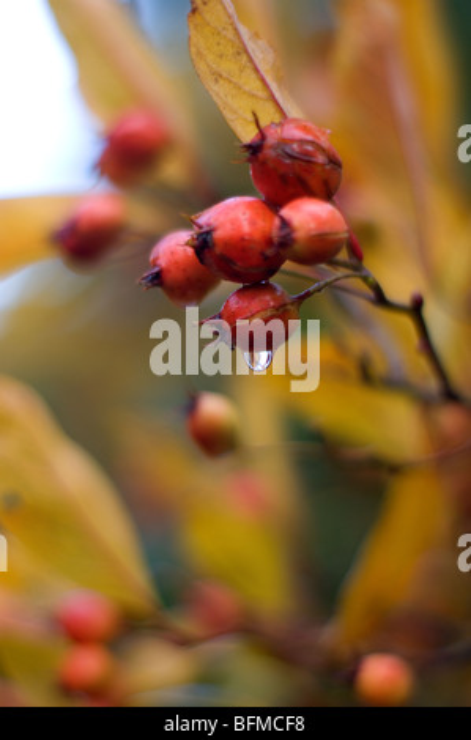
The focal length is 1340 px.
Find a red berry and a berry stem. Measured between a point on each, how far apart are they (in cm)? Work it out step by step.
Red berry: pixel (238, 240), depth ≈ 12.5 cm
Berry stem: pixel (394, 307), depth ≈ 14.2 cm
Difference in the image plane ≈ 1.8 cm
Depth difference = 14.2 - 12.5 = 1.7 cm
Distance = √(difference in the image plane² + depth difference²) = √(1.8² + 1.7²) = 2.5 cm
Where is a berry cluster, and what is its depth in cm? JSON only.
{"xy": [259, 227], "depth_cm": 12.7}
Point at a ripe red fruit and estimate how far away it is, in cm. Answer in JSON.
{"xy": [293, 161], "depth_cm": 12.7}
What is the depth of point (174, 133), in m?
0.203
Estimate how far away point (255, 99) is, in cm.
13.4
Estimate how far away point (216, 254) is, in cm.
12.7
